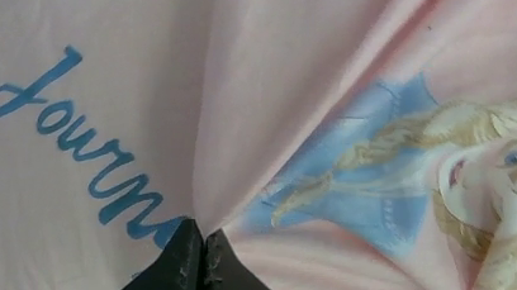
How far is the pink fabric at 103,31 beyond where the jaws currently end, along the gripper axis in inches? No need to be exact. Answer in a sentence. Only counting the approach direction, the pink fabric at 103,31 is forward of the fingertip plane by 6 inches.
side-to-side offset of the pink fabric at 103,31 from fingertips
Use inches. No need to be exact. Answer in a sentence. Measured left/right from the fingertips, the pink fabric at 103,31 sits 2 inches to the left.
